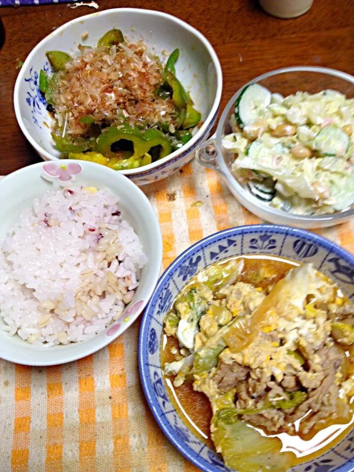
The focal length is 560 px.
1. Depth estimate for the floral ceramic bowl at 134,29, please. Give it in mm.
It's about 442 millimetres away.
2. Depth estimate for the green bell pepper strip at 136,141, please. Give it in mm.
It's about 391 millimetres away.
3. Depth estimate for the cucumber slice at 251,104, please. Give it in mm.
It's about 415 millimetres away.
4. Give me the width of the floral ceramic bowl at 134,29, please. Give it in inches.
Roughly 6.2 inches.
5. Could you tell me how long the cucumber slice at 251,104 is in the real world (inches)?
About 1.3 inches, I think.
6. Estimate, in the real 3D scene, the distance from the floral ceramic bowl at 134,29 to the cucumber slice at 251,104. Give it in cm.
I'd say 11.3 centimetres.
